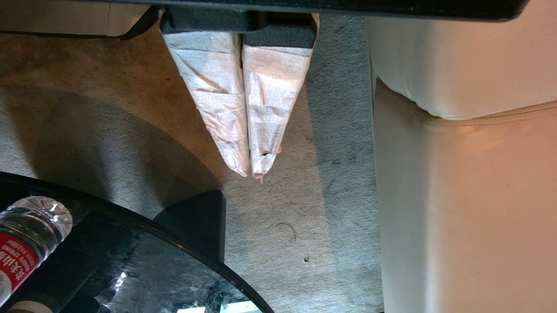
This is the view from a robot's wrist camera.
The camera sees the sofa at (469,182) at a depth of three hundred forty-nine millimetres.
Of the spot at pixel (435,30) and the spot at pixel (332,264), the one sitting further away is the spot at pixel (332,264).
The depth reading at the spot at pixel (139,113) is seven hundred sixty-three millimetres.
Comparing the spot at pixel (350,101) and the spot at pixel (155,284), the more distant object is the spot at pixel (350,101).
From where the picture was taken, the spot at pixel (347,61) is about seven hundred eight millimetres away.
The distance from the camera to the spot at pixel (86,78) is seven hundred twenty millimetres.
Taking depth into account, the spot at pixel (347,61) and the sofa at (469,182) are four hundred fifty millimetres apart.
